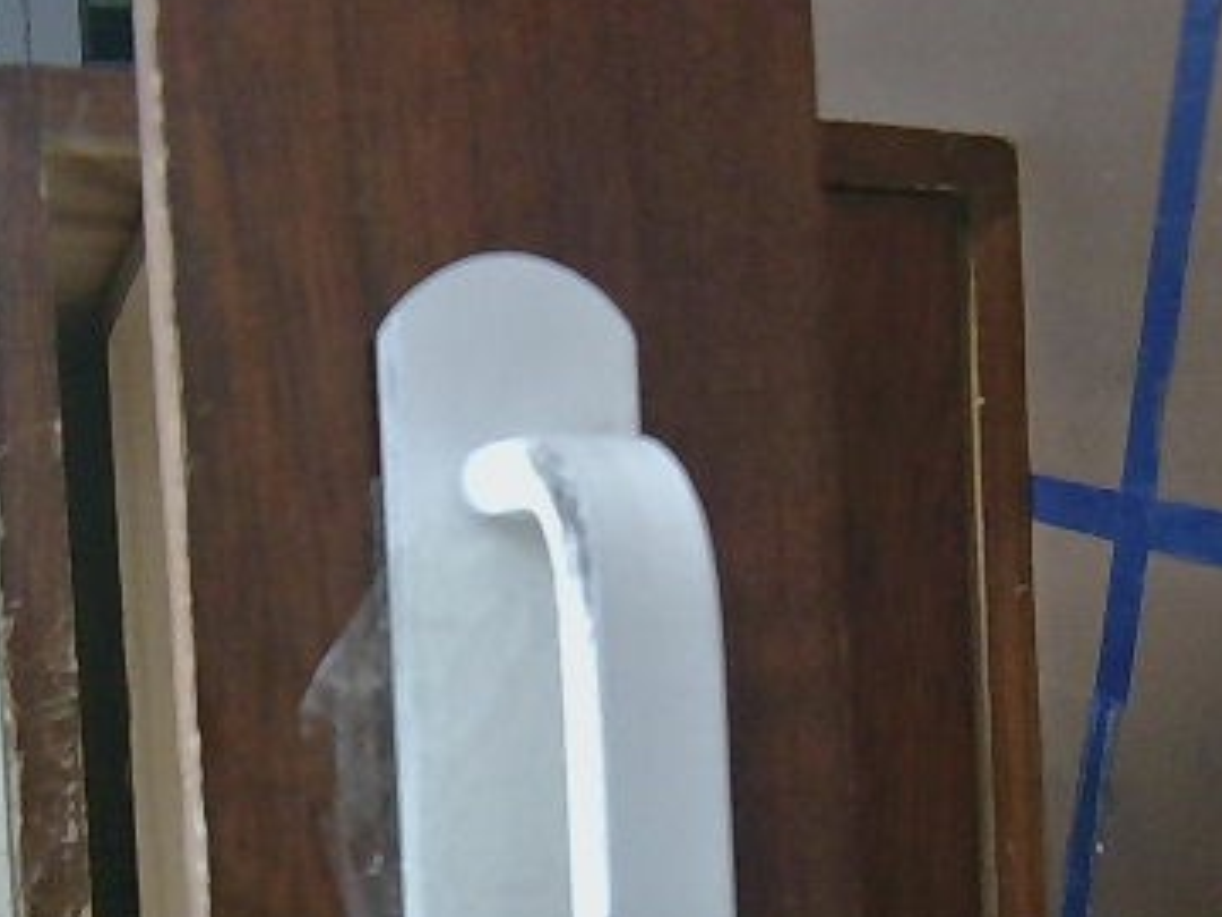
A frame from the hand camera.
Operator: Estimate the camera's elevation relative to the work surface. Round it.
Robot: 8 inches
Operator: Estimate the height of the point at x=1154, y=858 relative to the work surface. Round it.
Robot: 0 inches
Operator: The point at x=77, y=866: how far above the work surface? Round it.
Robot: 8 inches
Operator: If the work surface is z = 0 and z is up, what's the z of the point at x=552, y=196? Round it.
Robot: 6 inches
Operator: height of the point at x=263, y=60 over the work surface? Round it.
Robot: 7 inches
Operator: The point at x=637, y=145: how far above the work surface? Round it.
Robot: 5 inches
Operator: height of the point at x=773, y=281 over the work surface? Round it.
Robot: 5 inches
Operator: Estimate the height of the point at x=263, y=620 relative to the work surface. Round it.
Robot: 7 inches
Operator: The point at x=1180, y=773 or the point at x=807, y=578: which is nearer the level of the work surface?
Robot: the point at x=1180, y=773
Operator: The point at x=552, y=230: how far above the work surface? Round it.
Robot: 6 inches
